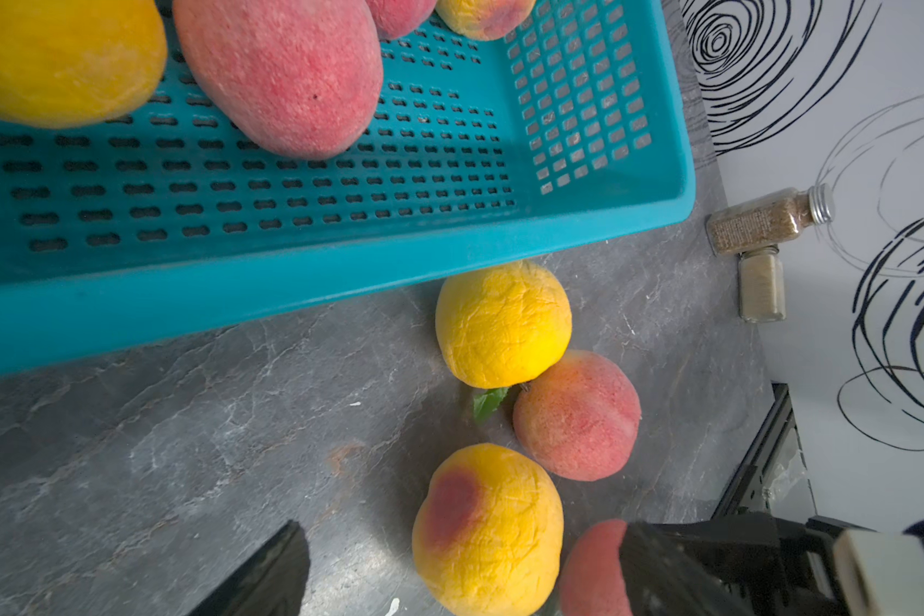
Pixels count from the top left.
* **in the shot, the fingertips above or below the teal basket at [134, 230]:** below
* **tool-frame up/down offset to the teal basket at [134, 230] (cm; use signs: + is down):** -5.5
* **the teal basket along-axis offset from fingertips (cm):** 8.7
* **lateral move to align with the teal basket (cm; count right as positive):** -13.4
